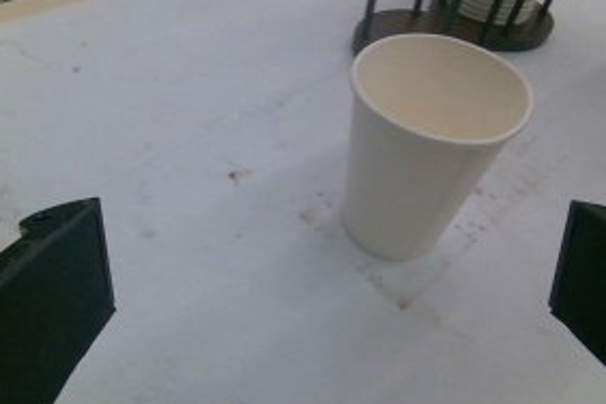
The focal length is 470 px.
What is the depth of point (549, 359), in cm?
21.3
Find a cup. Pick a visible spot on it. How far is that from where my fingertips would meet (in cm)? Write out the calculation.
Where the fingertips would meet: at (327, 241), depth: about 11.4 cm
Cup: at (430, 145), depth: about 17.1 cm
Ahead = object depth - fingertip depth = 17.1 - 11.4 = 5.7 cm
Right of the fingertips: about 4.3 cm
Down from the fingertips: about -3.1 cm
Total distance = sqrt(ahead^2 + right^2 + down^2) = sqrt(5.7^2 + 4.3^2 + (-3.1)^2) = 7.8 cm
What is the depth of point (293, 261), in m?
0.238
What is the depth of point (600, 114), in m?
0.340
